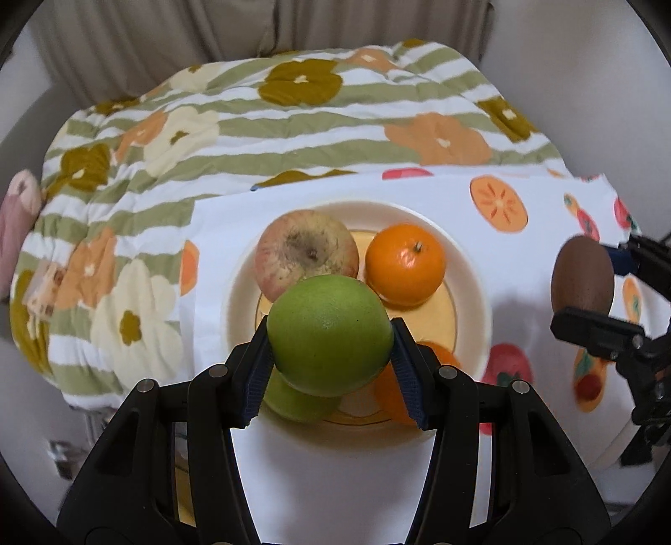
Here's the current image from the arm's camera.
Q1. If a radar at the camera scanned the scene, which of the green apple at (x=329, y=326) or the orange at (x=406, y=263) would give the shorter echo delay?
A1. the green apple

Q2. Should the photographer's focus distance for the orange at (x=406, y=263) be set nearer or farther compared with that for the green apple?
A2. farther

